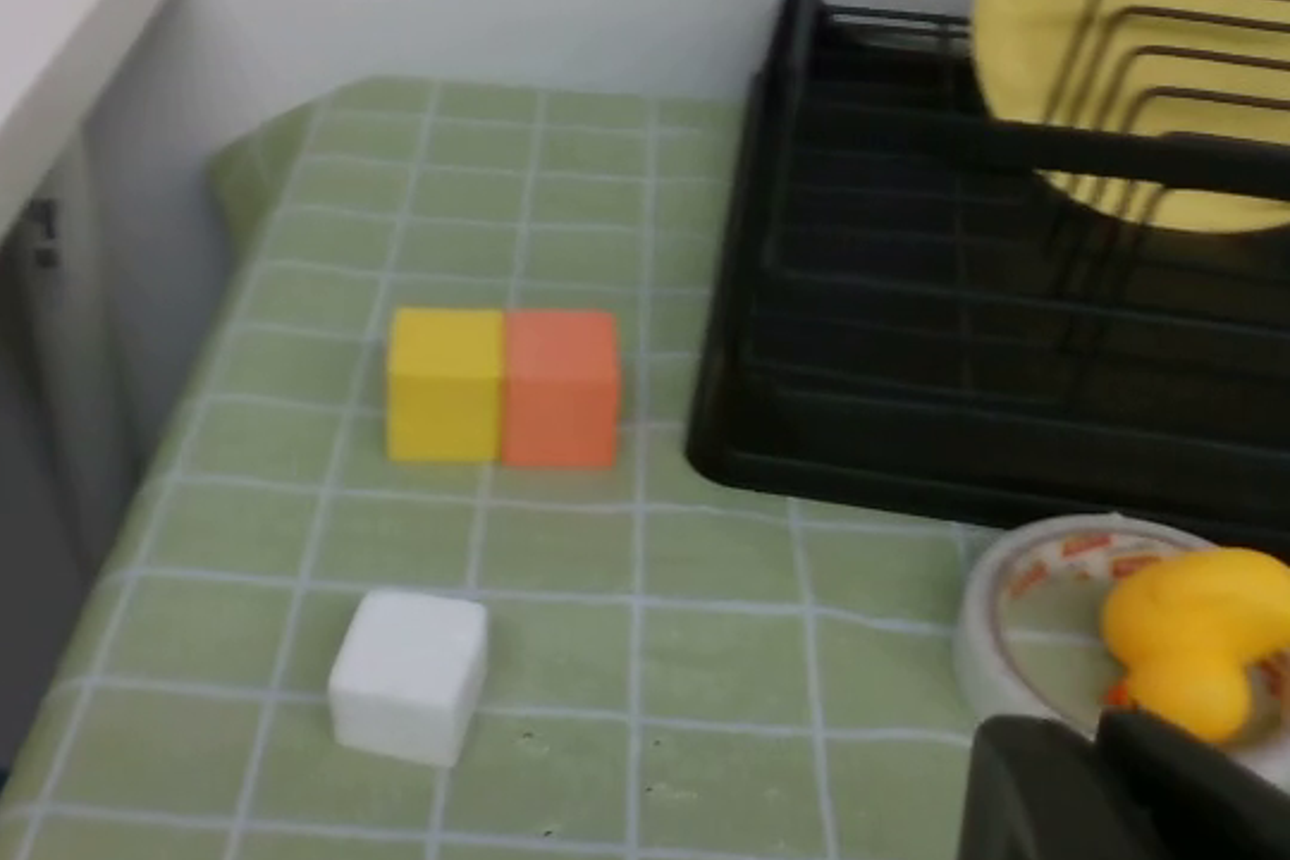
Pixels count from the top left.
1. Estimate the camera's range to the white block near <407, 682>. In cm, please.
37.3 centimetres from the camera.
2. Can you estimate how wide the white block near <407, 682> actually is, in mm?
Just about 38 millimetres.
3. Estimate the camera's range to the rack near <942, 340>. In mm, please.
About 508 millimetres.
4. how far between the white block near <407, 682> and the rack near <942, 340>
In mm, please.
Around 244 millimetres, point to point.
